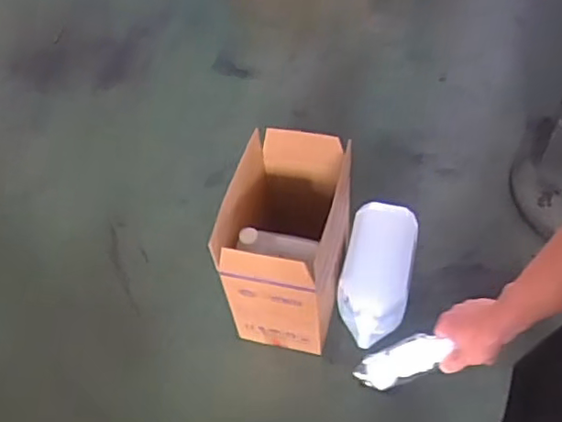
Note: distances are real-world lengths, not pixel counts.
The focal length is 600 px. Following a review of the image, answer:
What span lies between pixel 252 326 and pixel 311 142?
48.5 centimetres

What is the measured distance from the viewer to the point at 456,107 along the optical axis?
80.38 inches

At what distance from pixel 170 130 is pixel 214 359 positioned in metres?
0.958

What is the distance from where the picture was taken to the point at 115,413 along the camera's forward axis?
1536 mm

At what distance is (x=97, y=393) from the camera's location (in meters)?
1.539

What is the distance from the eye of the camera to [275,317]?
1.454 m

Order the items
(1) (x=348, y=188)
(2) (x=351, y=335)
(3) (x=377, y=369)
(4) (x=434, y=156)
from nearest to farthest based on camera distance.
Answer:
(3) (x=377, y=369) < (1) (x=348, y=188) < (2) (x=351, y=335) < (4) (x=434, y=156)

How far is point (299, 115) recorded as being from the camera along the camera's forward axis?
202.1 centimetres

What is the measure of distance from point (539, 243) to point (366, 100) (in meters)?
0.735

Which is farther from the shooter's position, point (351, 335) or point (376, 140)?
point (376, 140)

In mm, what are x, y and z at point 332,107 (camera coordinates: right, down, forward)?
(173, -348, 2033)

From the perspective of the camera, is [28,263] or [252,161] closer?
[252,161]

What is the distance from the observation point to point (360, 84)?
2.086 meters

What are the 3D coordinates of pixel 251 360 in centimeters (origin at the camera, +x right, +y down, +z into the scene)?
(-7.8, 39.6, 159.5)

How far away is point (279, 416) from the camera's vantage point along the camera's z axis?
1576 mm

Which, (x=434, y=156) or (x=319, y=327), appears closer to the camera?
(x=319, y=327)

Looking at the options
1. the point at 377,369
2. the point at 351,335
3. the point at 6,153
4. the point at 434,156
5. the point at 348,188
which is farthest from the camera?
the point at 6,153

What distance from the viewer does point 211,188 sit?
180.1cm

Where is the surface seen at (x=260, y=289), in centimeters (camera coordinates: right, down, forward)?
(-4.5, 17.4, 134.0)

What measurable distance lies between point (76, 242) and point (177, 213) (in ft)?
0.970

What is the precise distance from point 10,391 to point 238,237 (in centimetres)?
68.8

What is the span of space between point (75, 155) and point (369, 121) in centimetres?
107.3

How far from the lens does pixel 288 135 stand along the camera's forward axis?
1.420 metres
